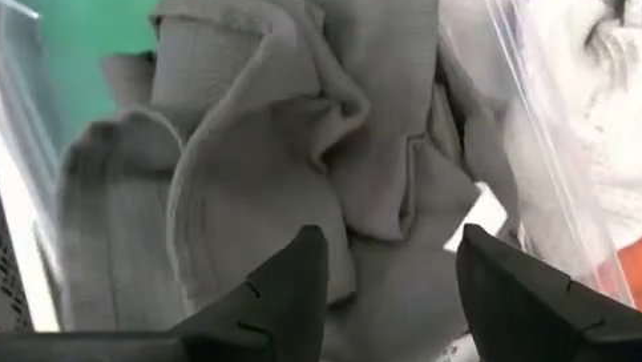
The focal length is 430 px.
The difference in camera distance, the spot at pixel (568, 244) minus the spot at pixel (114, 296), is 0.077 m.
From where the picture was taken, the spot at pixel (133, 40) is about 0.303 m away.
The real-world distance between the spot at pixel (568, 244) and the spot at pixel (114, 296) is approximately 0.234 m.
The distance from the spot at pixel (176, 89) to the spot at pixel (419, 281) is 0.125 m.
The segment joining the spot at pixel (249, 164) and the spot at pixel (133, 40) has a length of 0.191 m.
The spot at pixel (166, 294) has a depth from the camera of 0.163 m.
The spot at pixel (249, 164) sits 0.168 m from the camera.
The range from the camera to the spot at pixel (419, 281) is 0.169 m.
